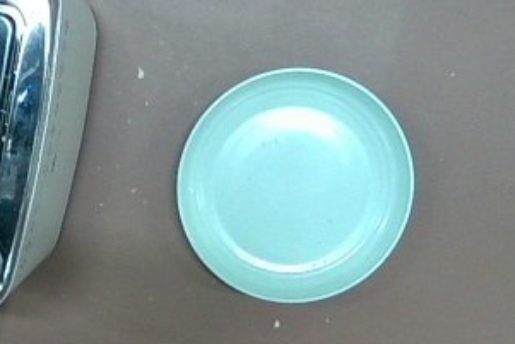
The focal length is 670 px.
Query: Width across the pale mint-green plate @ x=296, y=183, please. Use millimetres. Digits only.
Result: 197
